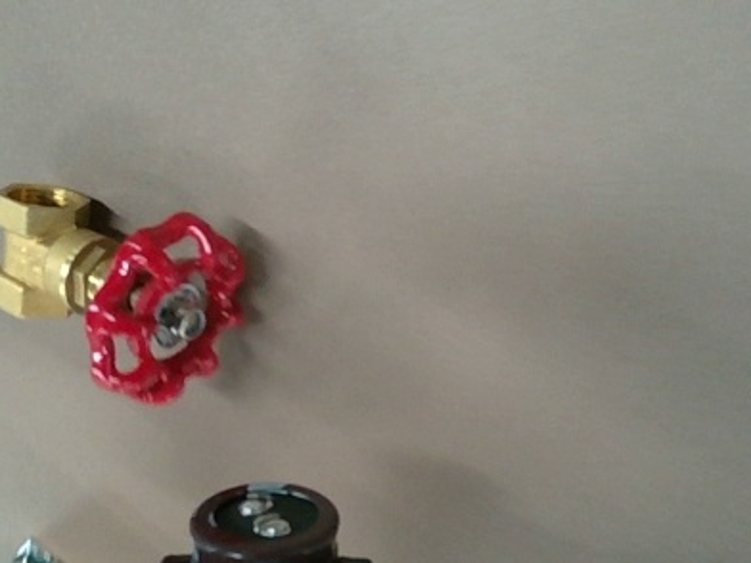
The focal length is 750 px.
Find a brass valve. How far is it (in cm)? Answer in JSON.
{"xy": [56, 261], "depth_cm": 20.3}
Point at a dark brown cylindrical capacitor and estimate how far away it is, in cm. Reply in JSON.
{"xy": [263, 537], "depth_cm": 15.0}
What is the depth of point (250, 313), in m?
0.219
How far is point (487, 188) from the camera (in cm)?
18.7
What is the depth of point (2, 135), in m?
0.224
